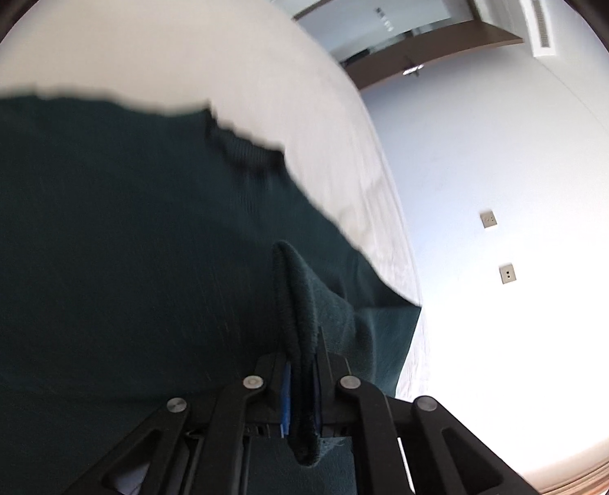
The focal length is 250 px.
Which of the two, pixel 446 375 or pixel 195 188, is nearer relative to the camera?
pixel 195 188

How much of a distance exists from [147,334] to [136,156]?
10.5 centimetres

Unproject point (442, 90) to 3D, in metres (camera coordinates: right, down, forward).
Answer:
(0.974, -1.141, 1.328)

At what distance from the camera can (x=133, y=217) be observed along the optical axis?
0.115 meters

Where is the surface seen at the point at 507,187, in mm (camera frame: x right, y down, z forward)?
(1103, -353, 1010)

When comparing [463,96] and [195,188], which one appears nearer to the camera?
[195,188]

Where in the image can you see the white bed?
(177,46)

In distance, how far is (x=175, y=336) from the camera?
0.384 feet

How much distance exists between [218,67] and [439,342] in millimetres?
1368

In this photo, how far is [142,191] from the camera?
4.81 inches

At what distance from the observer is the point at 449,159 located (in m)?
1.250

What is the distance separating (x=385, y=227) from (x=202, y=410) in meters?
0.553

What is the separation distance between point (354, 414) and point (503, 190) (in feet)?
4.873

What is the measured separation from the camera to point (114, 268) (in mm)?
99

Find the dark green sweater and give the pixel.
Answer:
[116,251]

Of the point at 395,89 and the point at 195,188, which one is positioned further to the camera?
the point at 395,89

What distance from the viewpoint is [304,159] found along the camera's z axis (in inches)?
14.22

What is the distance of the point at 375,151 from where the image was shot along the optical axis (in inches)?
29.31

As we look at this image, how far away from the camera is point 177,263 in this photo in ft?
0.430
